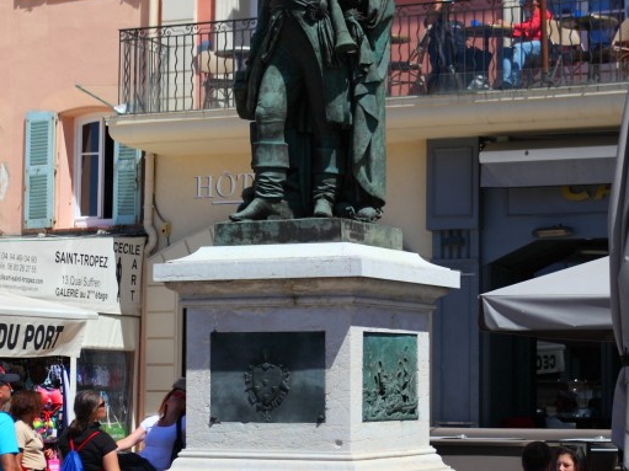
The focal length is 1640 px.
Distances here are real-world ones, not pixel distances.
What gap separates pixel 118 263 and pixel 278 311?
38.1 ft

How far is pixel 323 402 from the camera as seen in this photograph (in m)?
8.62

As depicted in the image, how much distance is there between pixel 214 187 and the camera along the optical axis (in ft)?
66.6

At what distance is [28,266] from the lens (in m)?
20.0

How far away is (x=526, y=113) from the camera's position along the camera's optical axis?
18067 millimetres

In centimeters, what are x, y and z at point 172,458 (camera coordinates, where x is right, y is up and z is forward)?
(-91, -143, 1056)

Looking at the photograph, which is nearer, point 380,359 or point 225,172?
point 380,359

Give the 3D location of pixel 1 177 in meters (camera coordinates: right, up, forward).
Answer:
(-4.05, 0.75, 21.40)

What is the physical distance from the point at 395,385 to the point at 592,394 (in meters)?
10.7

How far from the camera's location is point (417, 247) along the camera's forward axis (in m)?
19.2

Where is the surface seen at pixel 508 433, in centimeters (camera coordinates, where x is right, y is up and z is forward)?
(186, -190, 1565)

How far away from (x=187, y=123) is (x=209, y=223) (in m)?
1.38

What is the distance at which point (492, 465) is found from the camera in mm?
13849

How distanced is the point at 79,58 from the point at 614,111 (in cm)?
718

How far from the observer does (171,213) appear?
2049 cm

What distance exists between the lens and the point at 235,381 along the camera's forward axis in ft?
29.1

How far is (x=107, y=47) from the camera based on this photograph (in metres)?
20.9

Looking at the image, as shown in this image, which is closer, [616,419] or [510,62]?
[616,419]

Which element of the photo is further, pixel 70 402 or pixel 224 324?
pixel 70 402

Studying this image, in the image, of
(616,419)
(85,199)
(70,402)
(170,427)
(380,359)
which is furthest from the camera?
(85,199)

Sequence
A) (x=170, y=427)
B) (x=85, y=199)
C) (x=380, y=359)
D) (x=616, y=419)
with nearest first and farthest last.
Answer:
1. (x=616, y=419)
2. (x=380, y=359)
3. (x=170, y=427)
4. (x=85, y=199)

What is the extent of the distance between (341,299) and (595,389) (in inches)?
445

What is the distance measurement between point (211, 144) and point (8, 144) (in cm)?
314
